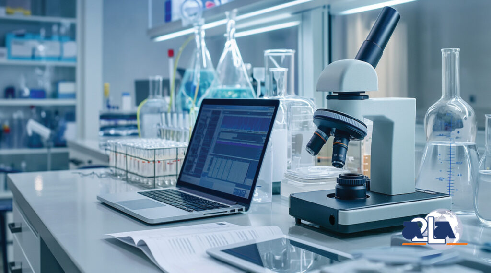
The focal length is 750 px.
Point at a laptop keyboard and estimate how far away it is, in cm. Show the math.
Location: (182, 200)
Opposite edges: (138, 192), (229, 207)
Span in pixels = sqrt((229 - 138)^2 + (207 - 192)^2) = 92 px
Physical span: about 17.6 cm
Depth = focal length * physical span / span in pixels = 750 * 17.6 / 92 = 143.5 cm
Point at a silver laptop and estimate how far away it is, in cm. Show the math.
Location: (210, 165)
Opposite edges: (146, 221), (278, 103)
Span in pixels = sqrt((278 - 146)^2 + (221 - 103)^2) = 177 px
Physical span: about 33.9 cm
Depth = focal length * physical span / span in pixels = 750 * 33.9 / 177 = 143.6 cm
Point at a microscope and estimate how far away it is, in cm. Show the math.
Location: (385, 146)
Opposite edges: (366, 229), (385, 6)
Span in pixels = sqrt((385 - 366)^2 + (229 - 6)^2) = 224 px
Physical span: about 36.7 cm
Depth = focal length * physical span / span in pixels = 750 * 36.7 / 224 = 122.9 cm
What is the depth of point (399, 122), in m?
1.266
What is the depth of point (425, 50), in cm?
159.4
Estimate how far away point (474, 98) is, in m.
1.490
